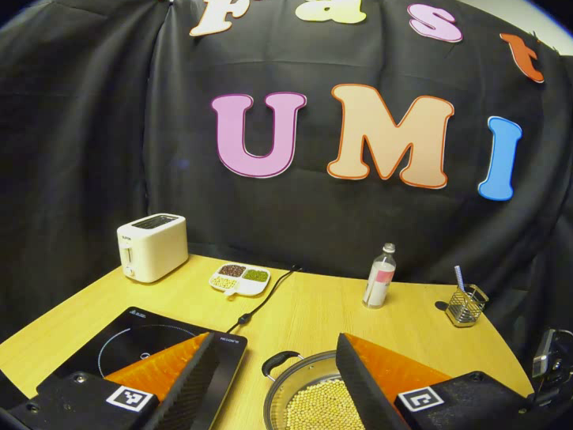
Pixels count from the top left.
Input: Find the depth of the bottle seen at <379, 284>.
[A] 508.7 centimeters [B] 116.7 centimeters [C] 243.6 centimeters [D] 55.9 centimeters
Output: D
Input: how far is the white toaster seen at <153, 245> from the cooktop seen at <132, 337> in real life
[A] 31.2 centimeters [B] 14.9 centimeters
Output: A
Input: depth of the straw seen at <460, 278>
[A] 50.7 centimeters [B] 27.5 centimeters
Output: A
Input: What's the distance to the pot seen at <276, 413> from the camera position?
[A] 22.9 centimeters [B] 47.4 centimeters
Output: A
Input: how far is the bottle seen at <379, 284> from the small divided dish seen at <240, 278> in real life
[A] 35.7 centimeters [B] 17.0 centimeters
Output: A
Input: The small divided dish seen at <240, 278> — depth?
[A] 64.2 centimeters [B] 111.2 centimeters
Output: A
Input: What is the depth value of the cooktop seen at <132, 337>?
[A] 22.7 centimeters [B] 15.7 centimeters [C] 32.8 centimeters [D] 10.8 centimeters
Output: C
